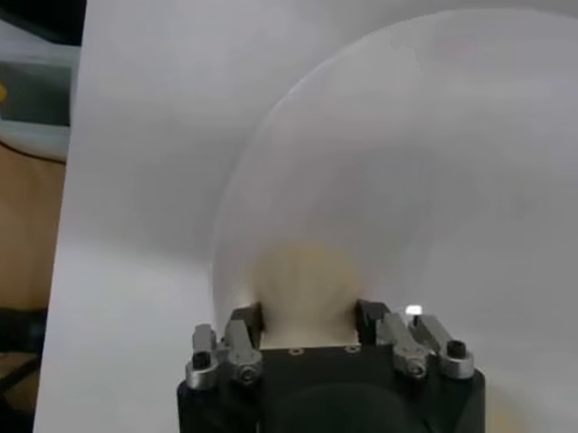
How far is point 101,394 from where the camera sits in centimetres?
25.5

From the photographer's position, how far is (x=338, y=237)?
242 millimetres

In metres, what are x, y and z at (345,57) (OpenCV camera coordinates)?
(0.033, -0.094, 0.230)

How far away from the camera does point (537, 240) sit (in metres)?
0.234

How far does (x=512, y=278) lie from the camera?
0.235m

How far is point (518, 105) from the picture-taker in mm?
232

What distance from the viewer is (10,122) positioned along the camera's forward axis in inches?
30.82

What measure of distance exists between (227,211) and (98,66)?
13.6 centimetres

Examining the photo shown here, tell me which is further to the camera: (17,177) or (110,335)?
(17,177)

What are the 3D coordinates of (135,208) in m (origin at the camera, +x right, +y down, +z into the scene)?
(-0.101, -0.005, 0.257)

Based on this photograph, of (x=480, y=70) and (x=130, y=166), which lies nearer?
(x=480, y=70)

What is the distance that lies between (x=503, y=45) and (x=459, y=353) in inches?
7.29

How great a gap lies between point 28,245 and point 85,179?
3.204ft

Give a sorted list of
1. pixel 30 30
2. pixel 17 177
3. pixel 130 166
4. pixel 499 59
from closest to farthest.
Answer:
pixel 499 59
pixel 130 166
pixel 30 30
pixel 17 177

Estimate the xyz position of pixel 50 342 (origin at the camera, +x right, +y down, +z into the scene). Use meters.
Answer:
(-0.161, 0.085, 0.257)

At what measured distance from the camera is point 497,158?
0.235 metres

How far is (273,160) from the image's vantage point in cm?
23.4

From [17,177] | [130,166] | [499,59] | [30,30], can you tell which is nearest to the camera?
[499,59]

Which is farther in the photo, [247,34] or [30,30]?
[30,30]

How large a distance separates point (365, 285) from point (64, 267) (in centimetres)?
19.9

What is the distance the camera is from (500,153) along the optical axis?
235 mm

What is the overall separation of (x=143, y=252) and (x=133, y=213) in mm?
26

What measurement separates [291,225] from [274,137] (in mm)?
54
